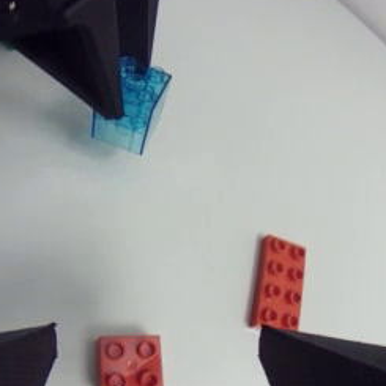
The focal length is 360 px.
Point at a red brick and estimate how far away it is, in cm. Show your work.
Pixel: (130, 364)
Edge pixels: (96, 367), (161, 363)
Apparent size = sqrt((161 - 96)**2 + (367 - 363)**2) = 65 px
Actual size ~ 3.2 cm
Depth = focal length * actual size / apparent size = 360 * 3.2 / 65 = 17.7 cm
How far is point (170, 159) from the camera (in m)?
0.245
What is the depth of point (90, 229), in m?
0.213
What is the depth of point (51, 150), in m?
0.225
